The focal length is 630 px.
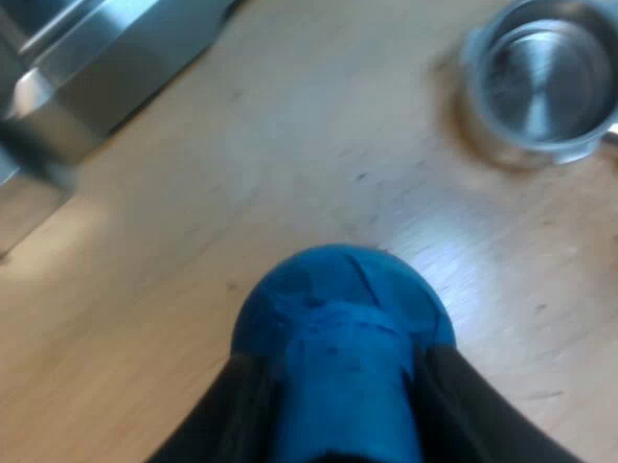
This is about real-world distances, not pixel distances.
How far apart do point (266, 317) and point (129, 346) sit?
0.516 feet

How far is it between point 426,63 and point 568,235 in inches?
3.76

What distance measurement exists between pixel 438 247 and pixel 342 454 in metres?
0.195

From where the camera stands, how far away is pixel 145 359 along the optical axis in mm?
266

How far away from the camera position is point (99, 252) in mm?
270

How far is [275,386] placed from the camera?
0.342ft

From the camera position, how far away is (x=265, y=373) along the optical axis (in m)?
0.106

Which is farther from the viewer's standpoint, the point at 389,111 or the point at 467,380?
the point at 389,111

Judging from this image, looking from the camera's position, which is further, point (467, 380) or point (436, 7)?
point (436, 7)

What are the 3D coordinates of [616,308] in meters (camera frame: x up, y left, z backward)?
(-0.033, -0.129, -0.266)

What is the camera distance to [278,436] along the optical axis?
3.56 inches

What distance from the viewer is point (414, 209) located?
27.1 centimetres

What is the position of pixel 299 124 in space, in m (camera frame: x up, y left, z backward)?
(0.046, 0.004, -0.275)

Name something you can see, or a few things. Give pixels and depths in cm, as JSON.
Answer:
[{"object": "espresso machine", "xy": [101, 61], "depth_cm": 22.5}, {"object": "blue tamper", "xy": [341, 307], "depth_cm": 12.1}, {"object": "metal holder", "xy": [550, 77], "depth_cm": 25.4}, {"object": "wooden table", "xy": [236, 178], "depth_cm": 27.3}]

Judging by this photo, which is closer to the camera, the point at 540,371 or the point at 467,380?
the point at 467,380

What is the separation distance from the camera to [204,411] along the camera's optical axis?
0.093 metres

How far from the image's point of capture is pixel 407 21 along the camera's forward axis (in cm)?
27.9
